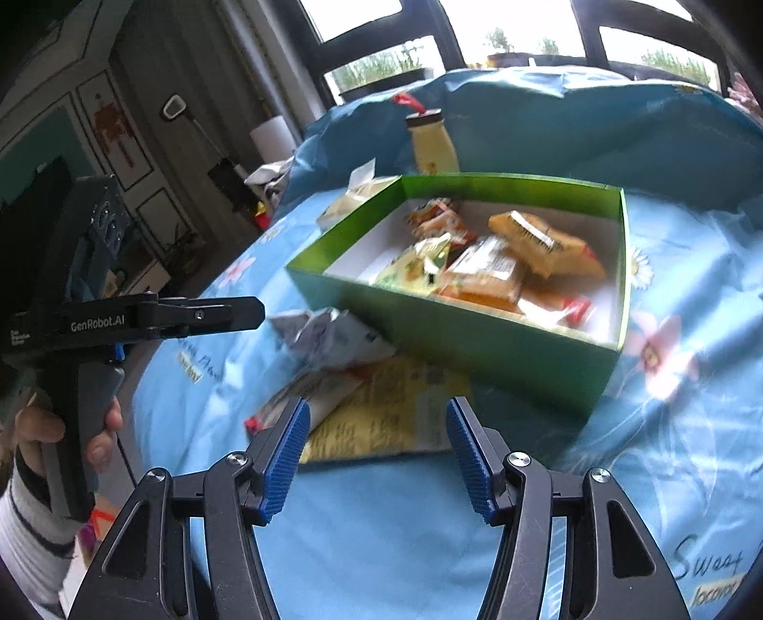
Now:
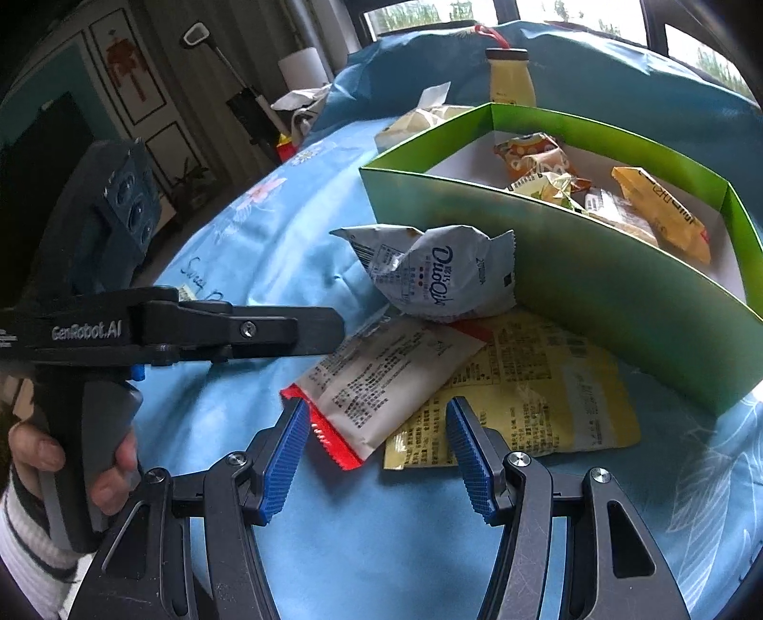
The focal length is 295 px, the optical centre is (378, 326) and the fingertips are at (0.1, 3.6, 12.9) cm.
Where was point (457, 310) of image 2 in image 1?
[350, 361]
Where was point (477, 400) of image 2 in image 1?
[351, 418]
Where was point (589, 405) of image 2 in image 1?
[433, 419]
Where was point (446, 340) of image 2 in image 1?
[337, 381]
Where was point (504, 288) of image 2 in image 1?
[384, 343]
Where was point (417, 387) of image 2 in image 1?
[318, 411]
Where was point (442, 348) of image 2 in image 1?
[333, 386]
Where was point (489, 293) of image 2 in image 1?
[373, 347]
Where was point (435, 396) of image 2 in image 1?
[328, 416]
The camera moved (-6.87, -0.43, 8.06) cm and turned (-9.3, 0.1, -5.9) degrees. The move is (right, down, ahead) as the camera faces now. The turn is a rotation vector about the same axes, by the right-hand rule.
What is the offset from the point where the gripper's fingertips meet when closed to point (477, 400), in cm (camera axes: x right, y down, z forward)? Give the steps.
Same point in image 1: (351, 418)
Lens distortion: small
With the camera's turn undone = (351, 418) rotated by (9.3, -0.1, 5.9) degrees = (345, 365)
Shift in x = 345 − 477 = -132 px
Pixels from centre = 345 − 378 = -33 px
Depth = (focal length × move right − pixels from centre × move ahead) / shift = (295 × (-6.87) − (-33) × 8.06) / (-132) = (-2026.65 − (-265.98)) / (-132) = -1760.67 / (-132) = 13.3 cm
Right of the camera ≈ 4.7 cm
Down from the camera ≈ 3.6 cm
From the fingertips = (right, down, depth) − fingertips = (4.7, 3.6, 13.3) − (0.1, 3.6, 12.9) = (4.6, 0.0, 0.4) cm
Is that point where the fingertips would close? maybe
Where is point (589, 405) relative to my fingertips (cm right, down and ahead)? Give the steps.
Same point in image 1: (433, 419)
Lens distortion: too large to triangulate
Estimated depth ≈ 11.0 cm
Right of the camera ≈ 10.0 cm
Down from the camera ≈ 3.7 cm
From the fingertips = (right, down, depth) − fingertips = (10.0, 3.7, 11.0) − (0.1, 3.6, 12.9) = (9.9, 0.1, -1.9) cm
Is that point where the fingertips would close? no
